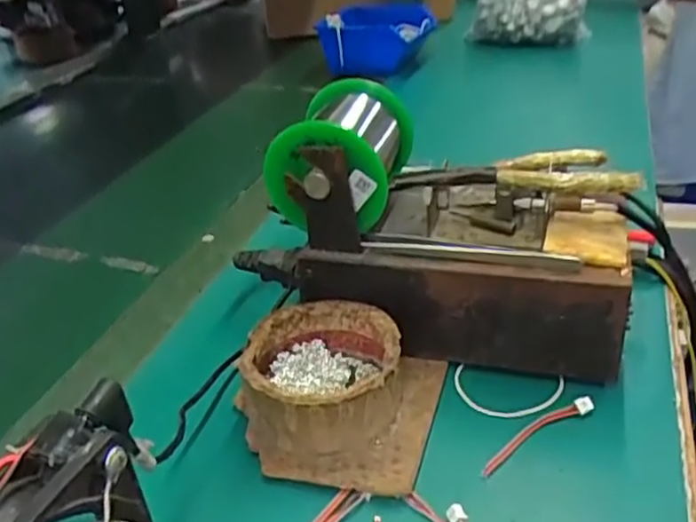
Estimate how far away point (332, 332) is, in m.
0.34
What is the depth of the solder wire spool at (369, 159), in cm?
39.4
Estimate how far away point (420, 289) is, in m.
0.35
